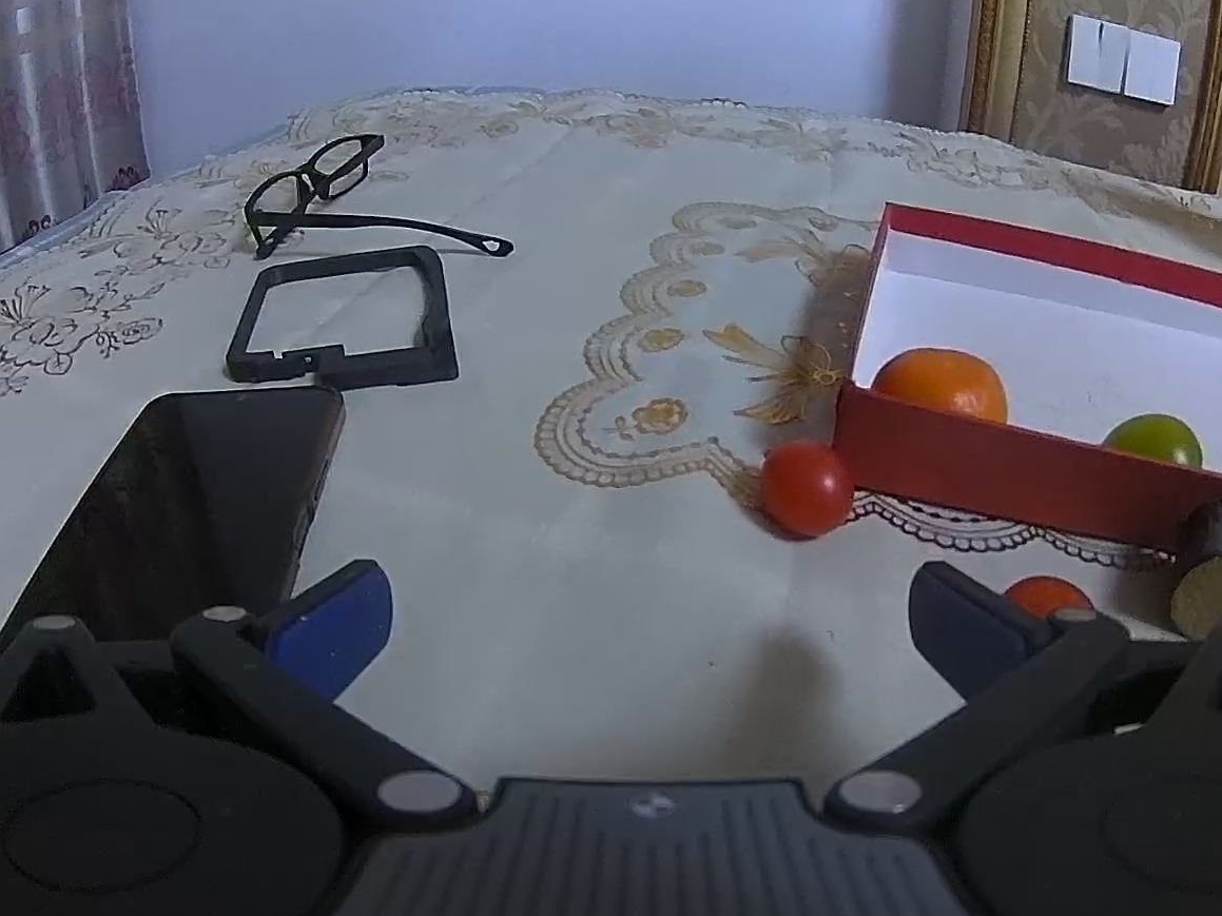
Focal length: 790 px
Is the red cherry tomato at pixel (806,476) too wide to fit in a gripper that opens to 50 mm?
no
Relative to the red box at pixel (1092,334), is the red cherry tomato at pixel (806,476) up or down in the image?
down
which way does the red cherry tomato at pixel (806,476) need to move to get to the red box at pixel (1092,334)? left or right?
right
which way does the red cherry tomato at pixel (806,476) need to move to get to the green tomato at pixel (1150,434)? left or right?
right
